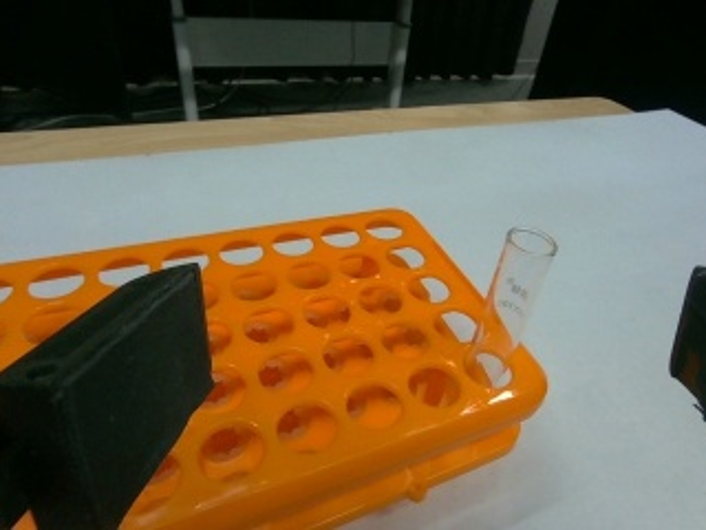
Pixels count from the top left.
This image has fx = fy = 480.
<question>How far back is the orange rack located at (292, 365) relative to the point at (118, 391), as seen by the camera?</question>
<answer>around 10.3 cm</answer>
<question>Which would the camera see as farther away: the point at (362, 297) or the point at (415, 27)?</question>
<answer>the point at (415, 27)</answer>
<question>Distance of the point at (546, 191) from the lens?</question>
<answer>around 37.8 cm</answer>
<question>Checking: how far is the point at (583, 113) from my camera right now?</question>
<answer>around 59.0 cm</answer>
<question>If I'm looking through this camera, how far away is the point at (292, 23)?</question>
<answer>around 163.4 cm</answer>
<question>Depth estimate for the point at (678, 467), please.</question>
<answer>around 19.6 cm</answer>
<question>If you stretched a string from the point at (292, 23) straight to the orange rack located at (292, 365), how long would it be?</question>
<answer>around 170.3 cm</answer>
